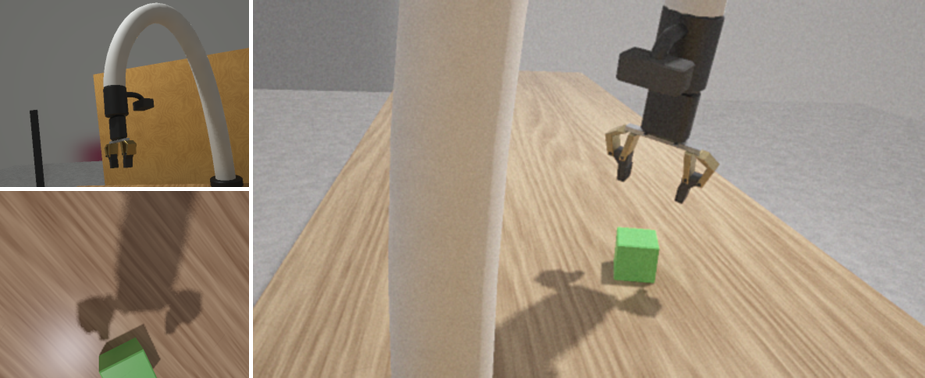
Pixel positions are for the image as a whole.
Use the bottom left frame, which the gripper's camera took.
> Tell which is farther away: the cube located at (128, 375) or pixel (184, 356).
pixel (184, 356)
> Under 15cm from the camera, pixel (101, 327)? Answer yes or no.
no
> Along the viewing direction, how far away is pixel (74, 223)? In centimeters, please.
23.6
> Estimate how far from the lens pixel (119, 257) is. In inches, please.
9.5
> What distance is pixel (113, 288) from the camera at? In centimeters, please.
24.1
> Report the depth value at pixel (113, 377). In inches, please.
7.6
